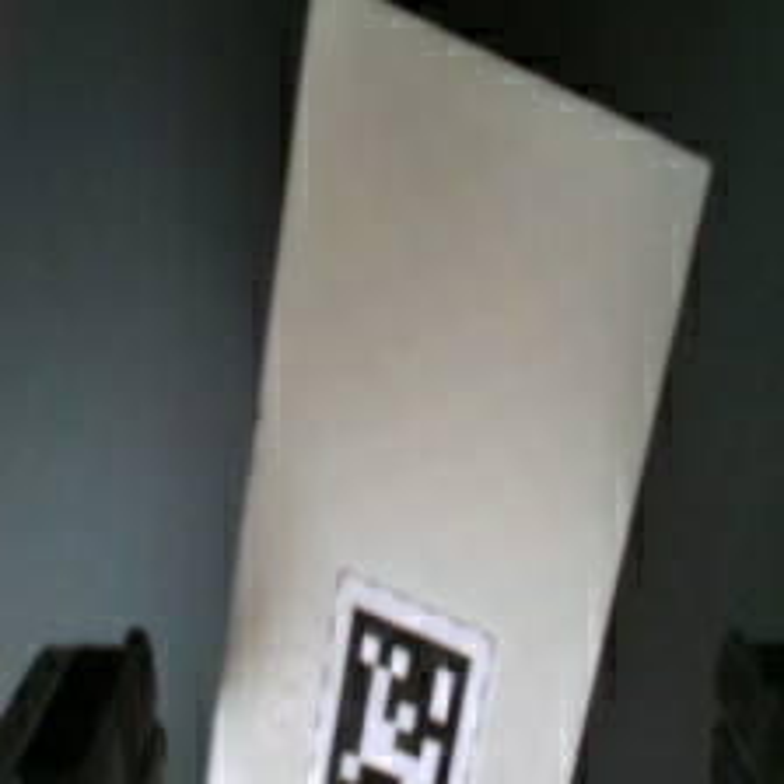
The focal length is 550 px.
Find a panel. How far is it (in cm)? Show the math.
Pixel: (456, 386)
Edge pixels: (265, 388), (650, 439)
Apparent size = √((650 − 265)² + (439 − 388)²) = 388 px
Real size ≈ 6.0 cm
Distance = focal length × real size ÷ apparent size = 550 × 6.0 ÷ 388 = 8.5 cm
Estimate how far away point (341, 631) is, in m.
0.091
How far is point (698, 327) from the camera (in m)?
0.114
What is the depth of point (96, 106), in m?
0.110
